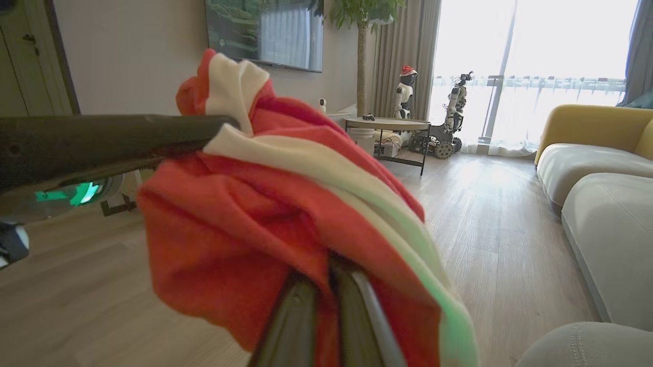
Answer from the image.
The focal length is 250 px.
1. When you look at this photo, can you tell me which of the two, point (609, 128) or point (123, 345), is positioned farther away from the camera that took it?
point (609, 128)
2. Need to know the nearer one: point (492, 238) or point (174, 24).
point (492, 238)
3. Pick the farther one: point (123, 62) or point (523, 104).
point (523, 104)
4. Estimate the camera's range to point (428, 113). I need it in meters.
3.47
5. If you stretched a string from point (174, 24) straight to point (123, 62), how long would it be, in meters?
0.39
6. how far is it point (492, 238) to point (428, 113)
I need it in meters.
2.62
